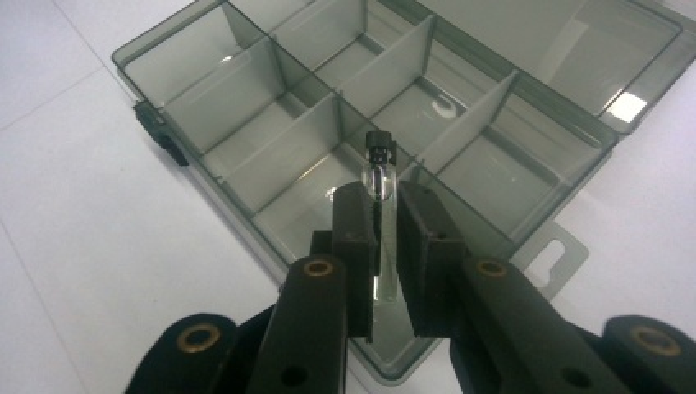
depth of point <176, 219> Roughly 18.3cm.
Work out how far point <663, 230> is from the camera's viewpoint. Roughly 16.5cm.
How far away does point <273, 192> sit from the point where this was shot? Roughly 17.7cm.
